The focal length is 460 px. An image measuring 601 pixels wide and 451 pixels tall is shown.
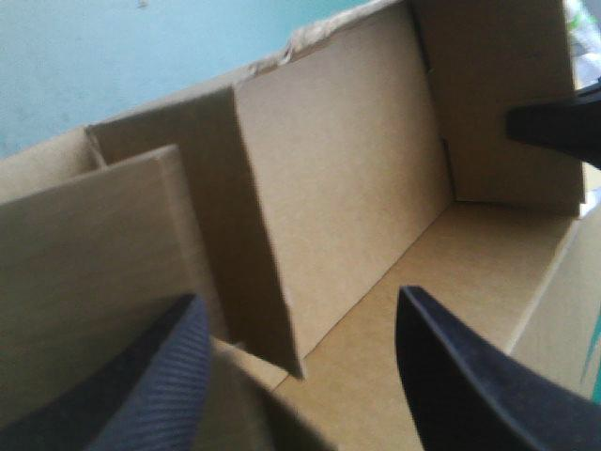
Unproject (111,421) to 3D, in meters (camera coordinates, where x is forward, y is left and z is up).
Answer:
(0.066, 0.026, -0.031)

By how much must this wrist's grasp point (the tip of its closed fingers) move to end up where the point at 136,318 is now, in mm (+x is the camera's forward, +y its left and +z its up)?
(2, 43, 1)

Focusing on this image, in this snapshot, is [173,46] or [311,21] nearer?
[173,46]

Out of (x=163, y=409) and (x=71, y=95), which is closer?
(x=163, y=409)

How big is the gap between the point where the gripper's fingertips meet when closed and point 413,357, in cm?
2.9

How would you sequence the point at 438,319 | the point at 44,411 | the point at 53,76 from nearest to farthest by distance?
the point at 44,411, the point at 438,319, the point at 53,76

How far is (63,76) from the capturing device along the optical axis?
34.8 cm

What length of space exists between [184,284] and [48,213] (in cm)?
3.7

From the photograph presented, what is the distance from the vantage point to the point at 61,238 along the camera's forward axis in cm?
11.6

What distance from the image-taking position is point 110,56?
38.2cm

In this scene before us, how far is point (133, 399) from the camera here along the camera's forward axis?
7.3 cm

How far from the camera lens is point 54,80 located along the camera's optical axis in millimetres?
342

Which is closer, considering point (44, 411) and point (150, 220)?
point (44, 411)

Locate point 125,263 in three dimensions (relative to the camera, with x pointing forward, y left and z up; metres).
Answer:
(0.120, 0.044, -0.016)

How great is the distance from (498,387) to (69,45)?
38.7 cm

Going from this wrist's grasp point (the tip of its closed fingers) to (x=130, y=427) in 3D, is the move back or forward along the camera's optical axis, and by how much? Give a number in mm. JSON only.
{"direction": "back", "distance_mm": 51}

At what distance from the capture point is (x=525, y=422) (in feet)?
0.205

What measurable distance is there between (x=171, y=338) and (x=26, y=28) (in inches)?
13.62

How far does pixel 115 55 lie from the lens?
385 mm

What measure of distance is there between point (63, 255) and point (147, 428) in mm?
58

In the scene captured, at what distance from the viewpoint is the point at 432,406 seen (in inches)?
3.70

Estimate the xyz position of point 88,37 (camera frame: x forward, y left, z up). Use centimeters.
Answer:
(37.7, 16.7, 13.3)

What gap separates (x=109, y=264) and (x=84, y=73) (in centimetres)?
29.1

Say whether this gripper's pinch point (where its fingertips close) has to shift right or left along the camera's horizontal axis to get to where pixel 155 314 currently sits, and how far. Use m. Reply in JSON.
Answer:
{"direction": "left", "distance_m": 0.039}

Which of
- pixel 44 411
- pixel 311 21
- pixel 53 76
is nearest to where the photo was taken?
pixel 44 411

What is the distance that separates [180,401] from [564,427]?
6.9 cm

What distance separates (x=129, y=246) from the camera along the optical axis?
11.9 cm
